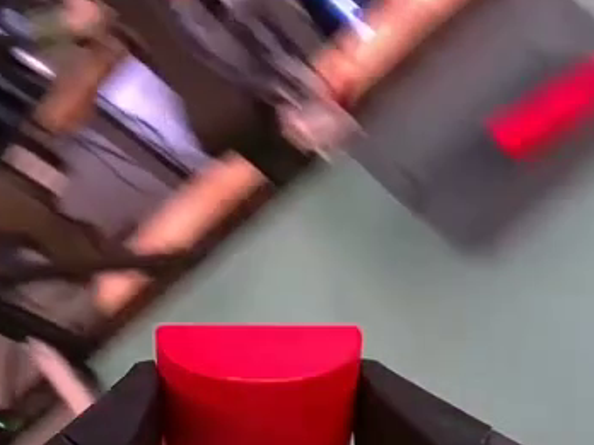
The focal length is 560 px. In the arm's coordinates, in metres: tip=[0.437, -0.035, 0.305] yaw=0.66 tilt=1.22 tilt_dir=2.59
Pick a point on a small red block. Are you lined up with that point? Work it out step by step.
Small red block: pixel (258, 421)
Going straight down, the gripper lands at: (271, 393)
Offset right in the image ≈ 0.010 m, after correcting for the viewing angle (in raw pixels, the point is left of the landing spot)
Offset up in the image ≈ -0.017 m
Image right, in the arm's axes = (cos(yaw), sin(yaw)) = (cos(0.66), sin(0.66)) = (0.790, 0.613)
Image up, in the arm's axes = (-sin(yaw), cos(yaw)) = (-0.613, 0.790)
Move = offset right × image right + offset up × image up = 0.010 × (0.790, 0.613) + (-0.017) × (-0.613, 0.790) = (0.018, -0.007) m
Target = tip + move = (0.437, -0.035) + (0.018, -0.007) = (0.455, -0.042) m
Distance to move = √(0.018² + (-0.007)²) = 0.019 m
Lined up (within 0.02 m)? 0.019 < 0.02, so yes
